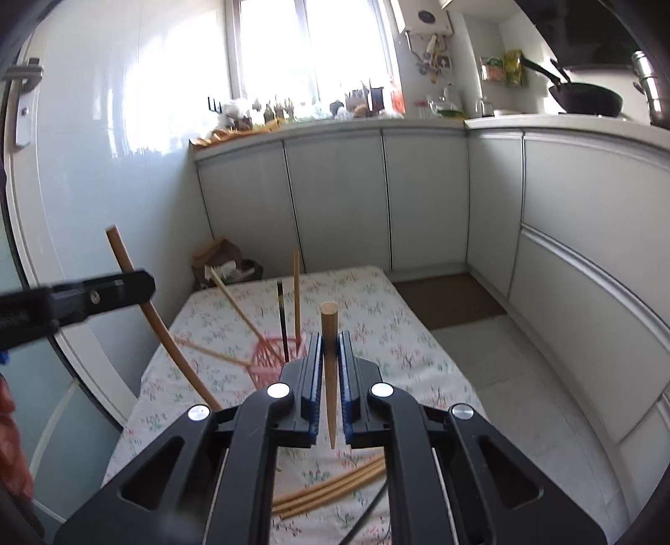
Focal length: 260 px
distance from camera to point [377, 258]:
46 in
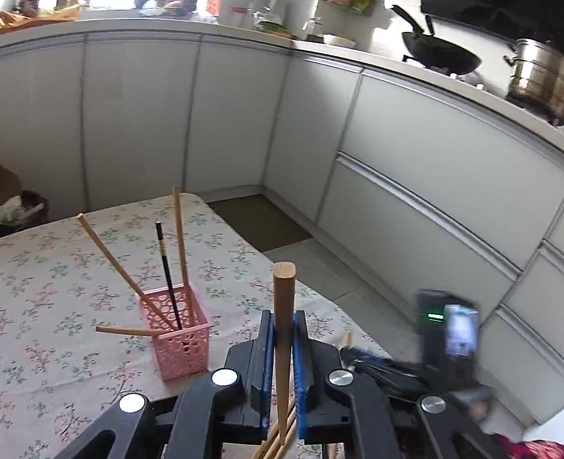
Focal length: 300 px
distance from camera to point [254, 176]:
54 in
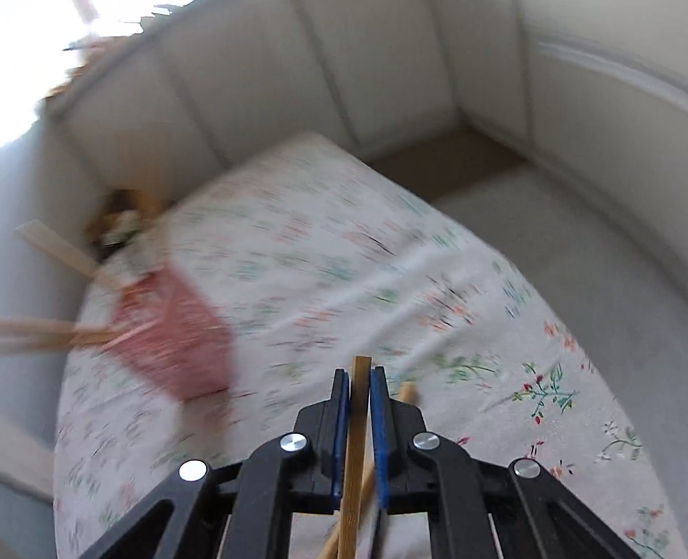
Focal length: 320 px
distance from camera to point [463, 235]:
11 in
